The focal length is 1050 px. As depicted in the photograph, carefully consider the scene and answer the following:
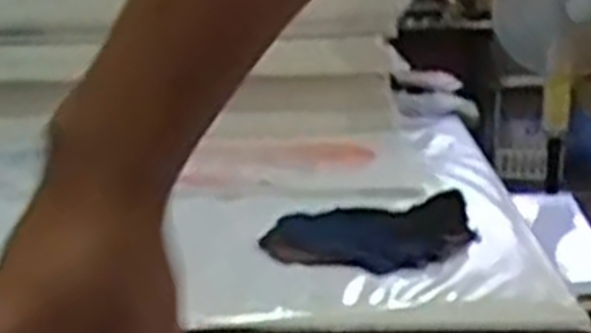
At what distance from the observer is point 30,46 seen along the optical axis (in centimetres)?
146.8

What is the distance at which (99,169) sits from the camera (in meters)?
0.41

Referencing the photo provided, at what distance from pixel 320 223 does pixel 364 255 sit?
90mm

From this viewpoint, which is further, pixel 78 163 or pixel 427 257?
pixel 427 257

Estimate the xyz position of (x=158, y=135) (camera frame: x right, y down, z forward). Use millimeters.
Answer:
(-54, -12, 410)

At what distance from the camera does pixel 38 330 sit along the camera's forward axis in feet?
1.24

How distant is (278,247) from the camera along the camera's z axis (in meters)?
0.96

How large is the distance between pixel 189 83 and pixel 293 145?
0.92m

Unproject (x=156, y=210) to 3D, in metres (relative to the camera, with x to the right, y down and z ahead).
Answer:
(-0.054, 0.017, 0.405)

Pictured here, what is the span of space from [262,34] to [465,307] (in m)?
0.45

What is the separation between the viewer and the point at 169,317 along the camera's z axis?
0.40m

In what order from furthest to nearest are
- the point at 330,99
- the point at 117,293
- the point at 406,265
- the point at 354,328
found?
the point at 330,99
the point at 406,265
the point at 354,328
the point at 117,293

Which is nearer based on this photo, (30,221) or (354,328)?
(30,221)

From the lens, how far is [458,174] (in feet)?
4.34

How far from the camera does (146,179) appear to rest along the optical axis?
41.0 cm

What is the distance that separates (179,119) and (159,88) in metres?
0.02

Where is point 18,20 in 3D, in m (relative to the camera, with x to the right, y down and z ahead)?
(-0.386, -0.204, 1.455)

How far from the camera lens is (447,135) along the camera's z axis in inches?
57.60

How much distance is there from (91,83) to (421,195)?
0.73 metres

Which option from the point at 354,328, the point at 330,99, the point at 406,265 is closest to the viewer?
the point at 354,328

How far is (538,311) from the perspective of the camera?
2.629 ft

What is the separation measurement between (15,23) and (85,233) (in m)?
1.13

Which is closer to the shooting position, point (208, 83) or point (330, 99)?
point (208, 83)
